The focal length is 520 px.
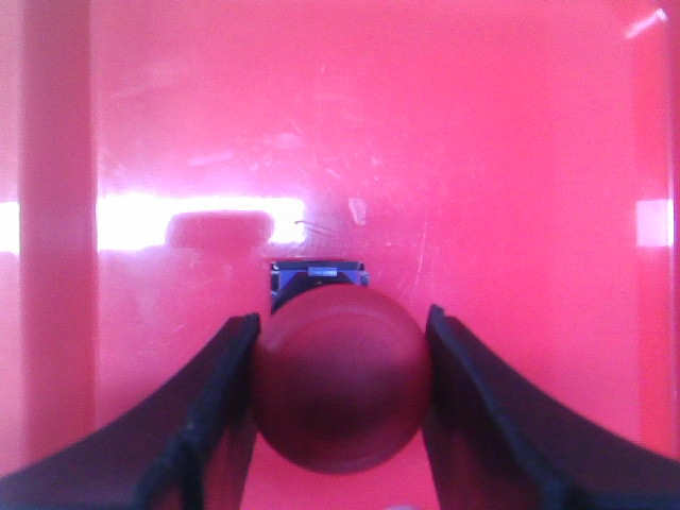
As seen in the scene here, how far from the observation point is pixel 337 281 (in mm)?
155

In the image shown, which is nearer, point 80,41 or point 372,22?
point 80,41

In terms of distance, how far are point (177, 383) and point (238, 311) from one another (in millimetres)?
84

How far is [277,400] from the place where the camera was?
10.5 cm

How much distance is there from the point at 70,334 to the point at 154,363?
2.6 cm

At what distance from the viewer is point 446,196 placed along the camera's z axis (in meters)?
0.19

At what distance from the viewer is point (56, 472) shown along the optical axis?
6.5 centimetres

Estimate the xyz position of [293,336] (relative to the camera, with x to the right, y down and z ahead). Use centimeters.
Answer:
(-1.0, 2.1, 10.6)

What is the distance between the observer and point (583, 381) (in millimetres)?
202

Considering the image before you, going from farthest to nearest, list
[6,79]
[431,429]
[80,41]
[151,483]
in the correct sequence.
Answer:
[80,41], [6,79], [431,429], [151,483]

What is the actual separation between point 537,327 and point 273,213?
0.356 ft

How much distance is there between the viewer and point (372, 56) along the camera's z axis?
0.19 meters

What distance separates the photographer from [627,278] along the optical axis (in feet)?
0.68

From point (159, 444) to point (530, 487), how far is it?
1.92 inches

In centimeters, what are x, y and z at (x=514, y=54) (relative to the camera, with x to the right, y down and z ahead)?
(6.6, -6.7, 20.0)

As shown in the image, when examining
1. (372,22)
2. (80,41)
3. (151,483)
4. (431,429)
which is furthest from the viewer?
(372,22)

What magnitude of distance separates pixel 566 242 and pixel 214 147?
0.14 m

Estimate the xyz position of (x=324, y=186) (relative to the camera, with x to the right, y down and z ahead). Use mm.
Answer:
(-6, -16, 183)

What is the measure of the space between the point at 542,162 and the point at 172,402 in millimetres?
167

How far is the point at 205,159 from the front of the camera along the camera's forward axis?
174 millimetres

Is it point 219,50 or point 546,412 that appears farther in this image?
point 219,50

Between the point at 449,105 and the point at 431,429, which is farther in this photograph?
the point at 449,105

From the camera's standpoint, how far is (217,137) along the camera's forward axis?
0.18 meters
